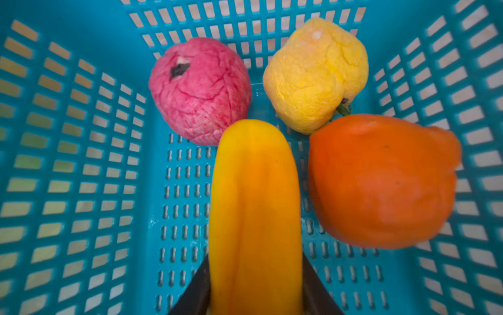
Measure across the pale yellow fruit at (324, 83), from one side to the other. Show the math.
Actual span: about 5.7 cm
Opposite edges: (282, 47), (349, 105)
Span in pixels = sqrt((349 - 282)^2 + (105 - 47)^2) = 89 px
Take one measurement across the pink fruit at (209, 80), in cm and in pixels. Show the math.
Actual span: about 6.8 cm
Opposite edges: (166, 122), (238, 54)
Span in pixels = sqrt((238 - 166)^2 + (122 - 54)^2) = 99 px
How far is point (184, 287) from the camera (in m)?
0.065
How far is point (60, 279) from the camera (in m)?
0.097
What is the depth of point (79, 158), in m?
0.111
